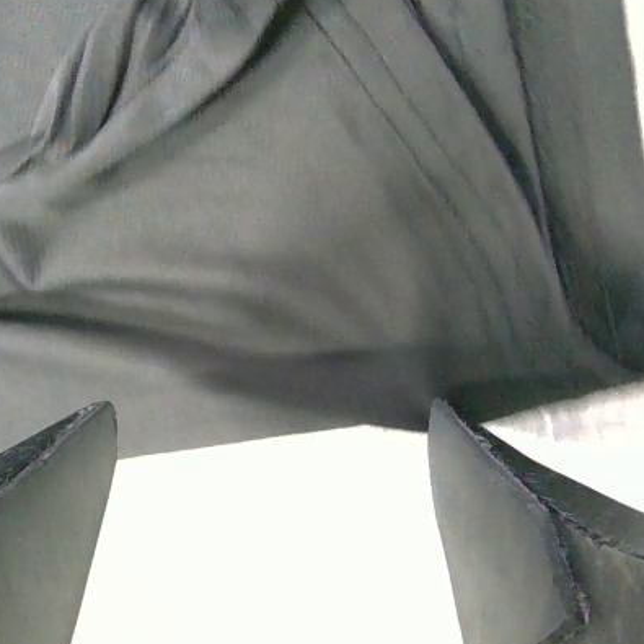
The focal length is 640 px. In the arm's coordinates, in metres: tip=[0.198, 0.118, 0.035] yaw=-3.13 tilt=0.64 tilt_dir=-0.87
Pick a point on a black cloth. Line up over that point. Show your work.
Black cloth: pixel (308, 188)
Going straight down, the gripper lands at: (314, 374)
Gap right in the image ≈ -0.001 m
Gap up in the image ≈ 0.049 m
Image right, in the arm's axes = (cos(yaw), sin(yaw)) = (cos(-3.13), sin(-3.13)) = (-1.000, -0.012)
Image up, in the arm's axes = (-sin(yaw), cos(yaw)) = (0.012, -1.000)
Move = gap right · image right + gap up · image up = -0.001 · (-1.000, -0.012) + 0.049 · (0.012, -1.000) = (0.002, -0.049) m
Target = tip + move = (0.198, 0.118) + (0.002, -0.049) = (0.200, 0.069) m
Distance to move = √(0.002² + (-0.049)²) = 0.049 m
Lined up before the move (within 0.02 m)? 0.049 ≥ 0.02, so no
